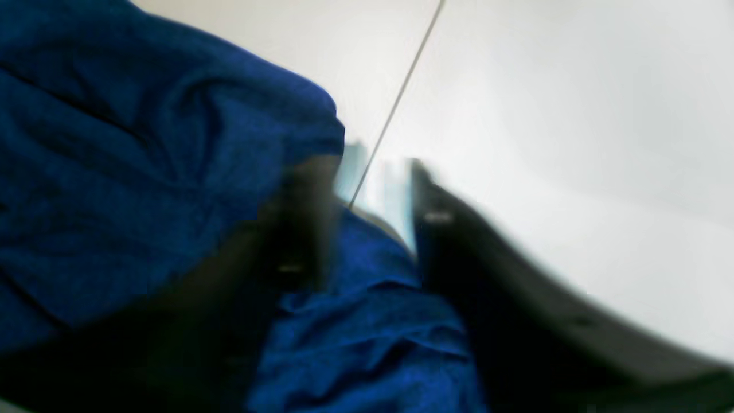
1. Tell me if the point at (x=174, y=208) is farther away than the point at (x=627, y=257).
No
2. Tell me the distance from the viewpoint to the point at (x=435, y=46). Report lengths in m.
Along the camera's viewing axis, the point at (x=435, y=46) is 0.142 metres out.
3. Estimate the camera's range to the point at (x=723, y=344). Report lengths in m.
The camera sees the point at (x=723, y=344) at a depth of 0.196 metres.
